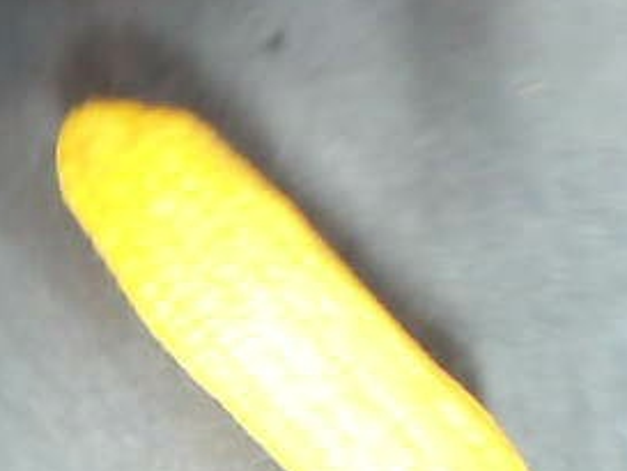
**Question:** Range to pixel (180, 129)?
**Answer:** about 21.3 centimetres

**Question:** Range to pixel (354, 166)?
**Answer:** about 25.4 centimetres

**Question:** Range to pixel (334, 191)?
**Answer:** about 25.3 centimetres

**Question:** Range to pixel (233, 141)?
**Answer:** about 24.6 centimetres

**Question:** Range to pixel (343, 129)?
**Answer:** about 25.3 centimetres

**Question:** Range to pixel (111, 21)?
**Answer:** about 23.8 centimetres

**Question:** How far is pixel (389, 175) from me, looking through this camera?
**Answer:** about 25.6 centimetres

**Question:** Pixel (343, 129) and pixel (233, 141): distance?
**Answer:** about 2.7 centimetres

